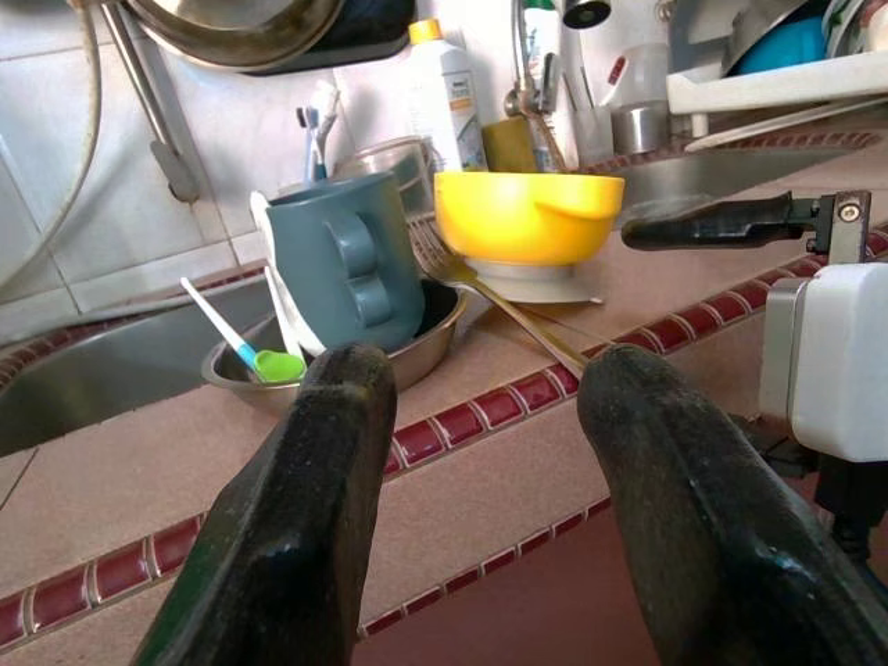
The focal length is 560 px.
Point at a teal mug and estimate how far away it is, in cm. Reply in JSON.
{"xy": [343, 253], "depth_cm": 24.8}
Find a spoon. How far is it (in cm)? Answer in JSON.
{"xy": [272, 366], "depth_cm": 29.6}
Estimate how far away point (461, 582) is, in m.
0.26
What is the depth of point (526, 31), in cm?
76.8
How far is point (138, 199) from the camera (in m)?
0.66
